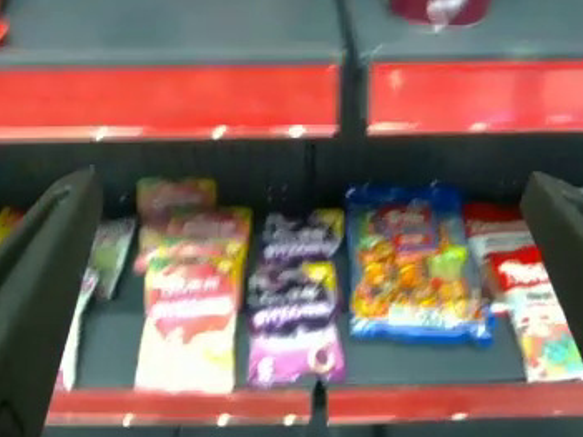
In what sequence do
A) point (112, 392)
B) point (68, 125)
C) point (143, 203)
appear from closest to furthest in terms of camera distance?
point (68, 125), point (112, 392), point (143, 203)

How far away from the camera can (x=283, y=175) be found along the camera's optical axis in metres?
0.778

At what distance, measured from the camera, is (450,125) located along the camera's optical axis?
0.324m

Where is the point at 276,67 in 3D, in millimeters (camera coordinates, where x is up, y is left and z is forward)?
(87, 8, 312)

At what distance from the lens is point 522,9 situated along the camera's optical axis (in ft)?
1.171

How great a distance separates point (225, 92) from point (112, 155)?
1.627 feet

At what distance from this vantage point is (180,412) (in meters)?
0.618

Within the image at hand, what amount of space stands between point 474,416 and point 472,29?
472 millimetres

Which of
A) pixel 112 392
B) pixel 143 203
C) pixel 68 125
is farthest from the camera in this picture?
pixel 143 203

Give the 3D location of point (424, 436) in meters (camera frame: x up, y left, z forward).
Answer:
(-0.272, -0.166, 0.687)

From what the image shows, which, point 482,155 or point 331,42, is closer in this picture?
point 331,42

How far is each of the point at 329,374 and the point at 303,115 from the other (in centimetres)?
37.8

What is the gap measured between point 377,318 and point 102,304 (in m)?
0.344

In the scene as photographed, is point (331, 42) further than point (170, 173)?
No

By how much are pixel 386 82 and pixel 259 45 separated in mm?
77

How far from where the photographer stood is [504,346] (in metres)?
0.651

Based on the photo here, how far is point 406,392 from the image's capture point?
24.61 inches

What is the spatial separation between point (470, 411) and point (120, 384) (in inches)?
15.96

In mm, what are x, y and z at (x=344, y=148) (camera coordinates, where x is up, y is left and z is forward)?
(96, -75, 758)

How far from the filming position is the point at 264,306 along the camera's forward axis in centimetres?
66.9

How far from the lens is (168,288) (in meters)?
0.661

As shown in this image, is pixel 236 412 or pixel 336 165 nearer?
pixel 236 412

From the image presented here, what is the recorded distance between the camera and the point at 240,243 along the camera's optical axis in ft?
2.359
